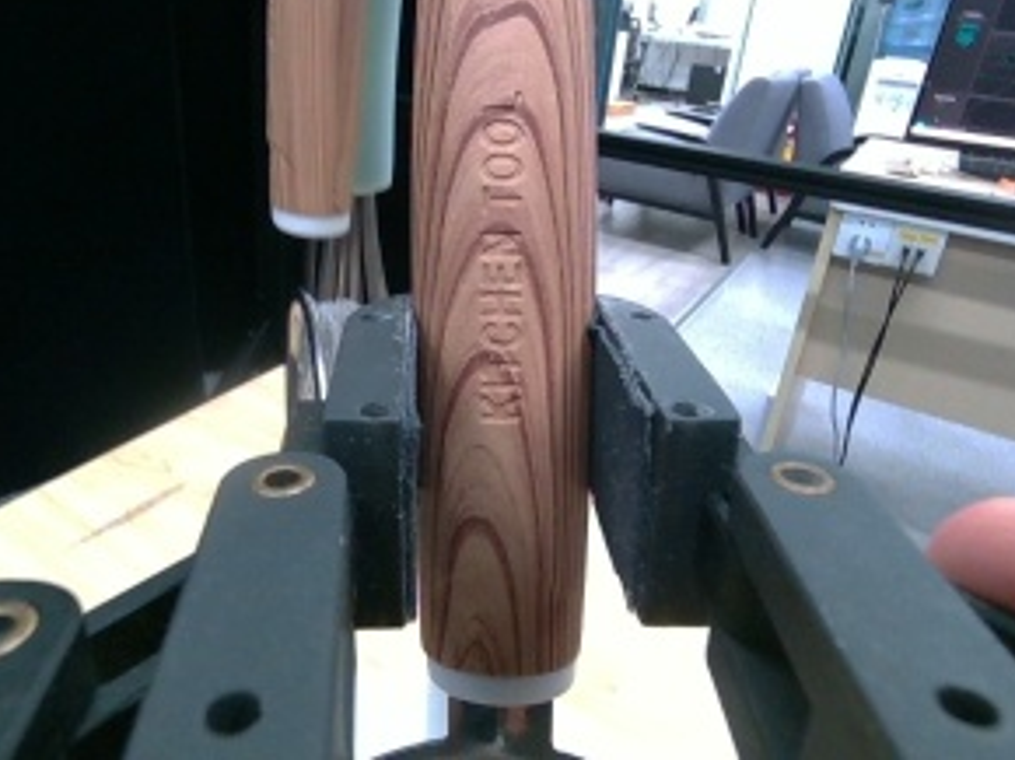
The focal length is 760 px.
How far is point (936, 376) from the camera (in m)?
1.409
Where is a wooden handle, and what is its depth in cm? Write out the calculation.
Location: (502, 85)
Edges: (414, 299), (593, 299)
Apparent span = 593 − 414 = 179 px
Real span ≈ 2.3 cm
Distance from the camera = focal length × real span / apparent span = 760 × 2.3 / 179 = 9.8 cm
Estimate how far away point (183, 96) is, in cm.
130.9
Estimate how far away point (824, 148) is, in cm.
301.8
